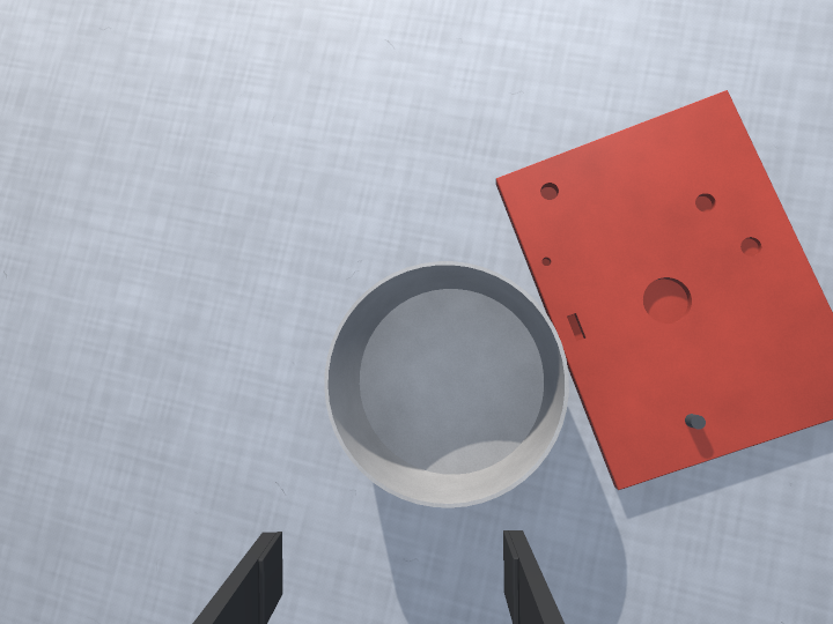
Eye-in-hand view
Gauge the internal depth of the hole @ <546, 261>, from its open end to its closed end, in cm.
0.5
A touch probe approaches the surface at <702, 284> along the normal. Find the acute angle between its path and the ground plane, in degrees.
90
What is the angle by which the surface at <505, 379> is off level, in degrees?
0
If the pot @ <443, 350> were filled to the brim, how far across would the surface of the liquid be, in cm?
11.2
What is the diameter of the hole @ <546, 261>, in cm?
0.5
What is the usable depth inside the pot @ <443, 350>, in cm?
5.0
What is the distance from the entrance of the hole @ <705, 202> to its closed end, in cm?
0.5
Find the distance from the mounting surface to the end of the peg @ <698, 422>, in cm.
0.9
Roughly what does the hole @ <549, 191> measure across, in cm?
1.0
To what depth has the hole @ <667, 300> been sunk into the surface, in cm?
0.6
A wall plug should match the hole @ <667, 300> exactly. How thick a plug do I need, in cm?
2.5
